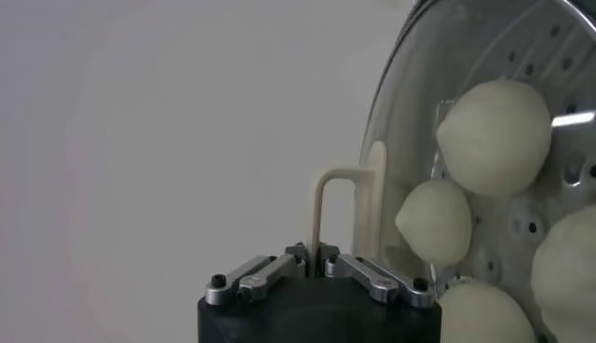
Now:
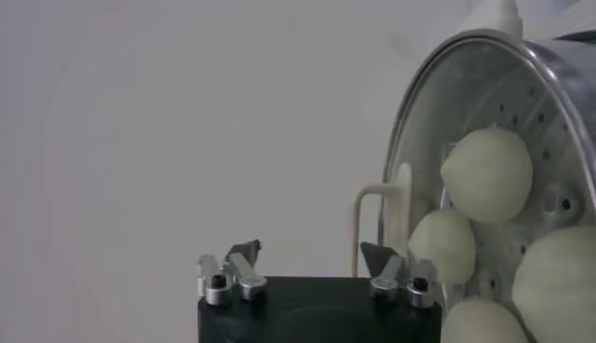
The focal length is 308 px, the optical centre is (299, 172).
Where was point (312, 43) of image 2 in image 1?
out of view
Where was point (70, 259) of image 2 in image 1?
[3, 246]
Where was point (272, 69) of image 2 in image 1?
[233, 20]
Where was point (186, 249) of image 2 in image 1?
[142, 230]
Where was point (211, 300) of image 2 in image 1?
on the gripper
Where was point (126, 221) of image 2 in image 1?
[69, 200]
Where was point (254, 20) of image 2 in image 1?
out of view
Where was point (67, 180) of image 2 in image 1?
out of view
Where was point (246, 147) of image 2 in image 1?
[205, 113]
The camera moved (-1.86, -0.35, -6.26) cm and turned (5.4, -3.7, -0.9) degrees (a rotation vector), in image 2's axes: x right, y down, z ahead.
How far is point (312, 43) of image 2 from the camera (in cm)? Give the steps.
In image 1: out of view, so can't triangulate
Estimated depth ≈ 59.2 cm
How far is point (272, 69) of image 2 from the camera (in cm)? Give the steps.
In image 1: (233, 20)
Lens distortion: small
With the camera's turn undone = (233, 20) rotated by (-5.4, 3.7, 0.9) degrees = (258, 55)
Shift in x = 258 - 272 = -14 px
Pixels from centre = 258 - 299 = -41 px
Depth = (focal length · move right - pixels from centre · move ahead) / shift = (308 · (-1.86) - (-41) · (-6.26)) / (-14) = (-572.88 - 256.66) / (-14) = -829.54 / (-14) = 59.3 cm
